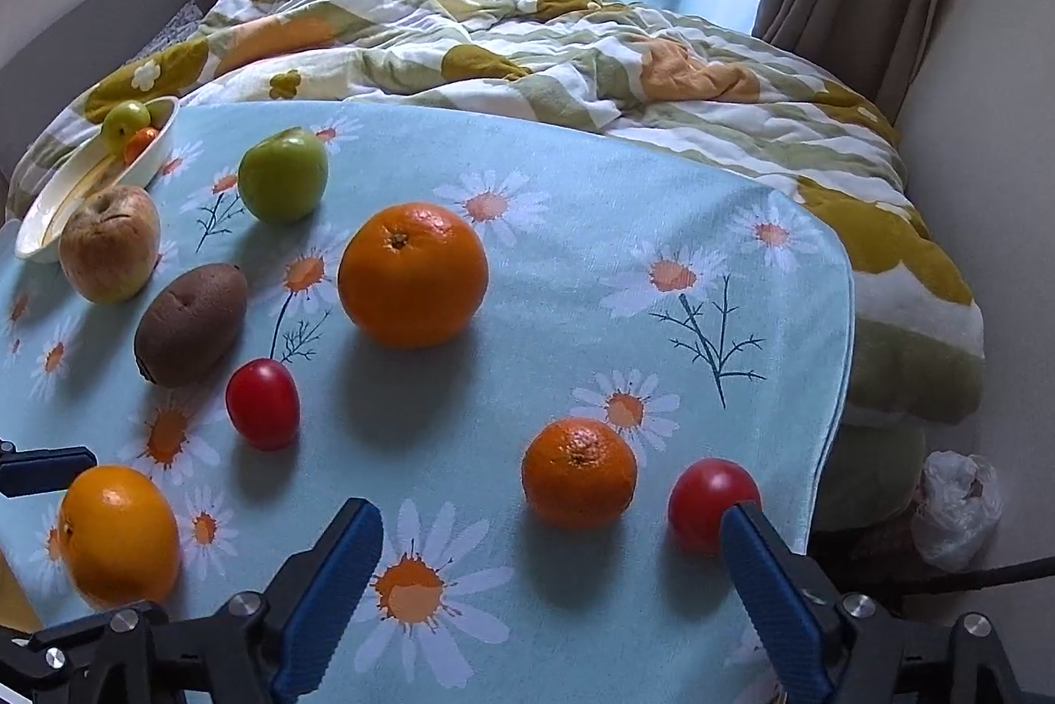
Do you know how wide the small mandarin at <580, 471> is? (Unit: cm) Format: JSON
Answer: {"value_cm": 3.5}
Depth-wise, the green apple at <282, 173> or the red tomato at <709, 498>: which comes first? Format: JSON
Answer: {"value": "red tomato"}
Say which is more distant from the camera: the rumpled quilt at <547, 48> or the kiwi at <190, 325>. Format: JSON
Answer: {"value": "rumpled quilt"}
